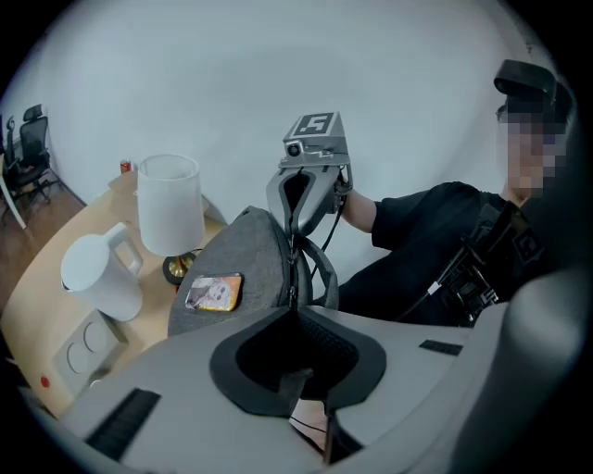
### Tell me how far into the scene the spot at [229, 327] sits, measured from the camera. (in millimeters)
I'd estimate 68 millimeters.

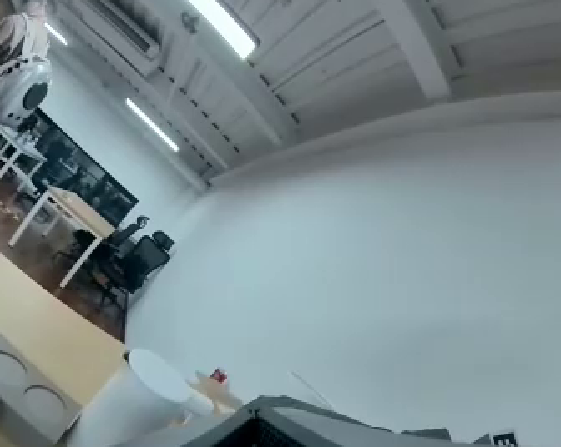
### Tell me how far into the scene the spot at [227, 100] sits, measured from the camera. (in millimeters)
I'd estimate 3270 millimeters.

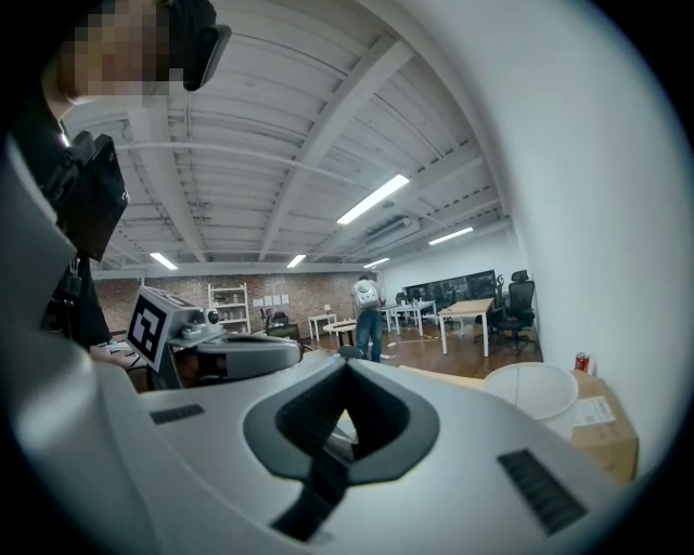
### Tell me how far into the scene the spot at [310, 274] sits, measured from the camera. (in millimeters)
I'd estimate 4897 millimeters.

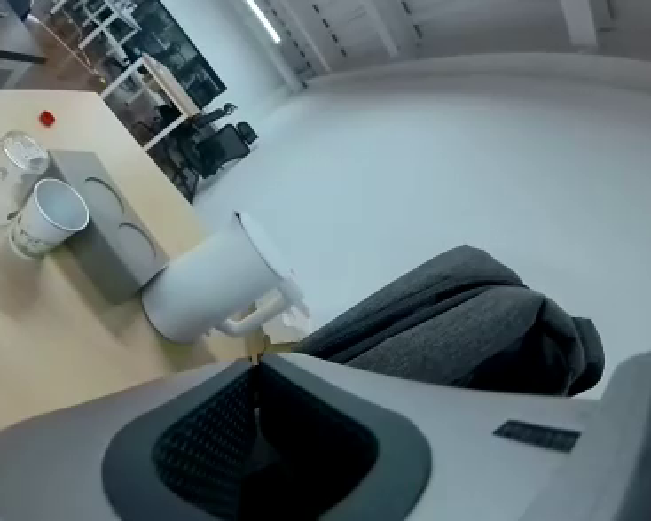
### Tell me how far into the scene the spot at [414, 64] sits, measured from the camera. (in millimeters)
I'd estimate 1917 millimeters.

